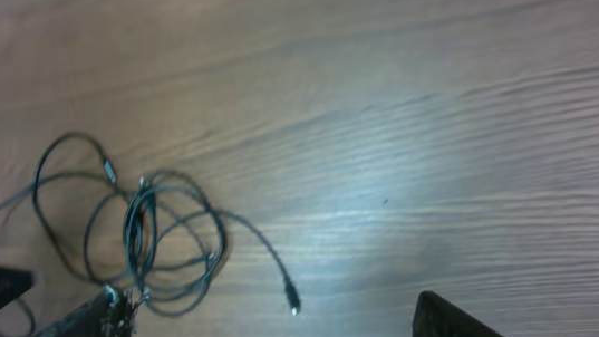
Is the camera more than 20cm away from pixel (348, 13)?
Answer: yep
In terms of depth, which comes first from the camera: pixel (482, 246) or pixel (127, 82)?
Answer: The closer one is pixel (482, 246).
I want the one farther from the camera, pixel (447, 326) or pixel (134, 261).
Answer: It's pixel (134, 261).
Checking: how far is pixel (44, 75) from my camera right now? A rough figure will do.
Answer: The camera is 53cm from pixel (44, 75).
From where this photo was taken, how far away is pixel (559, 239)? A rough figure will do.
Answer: Roughly 37cm.
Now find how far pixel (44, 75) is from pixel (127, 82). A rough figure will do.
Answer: My estimate is 15cm.
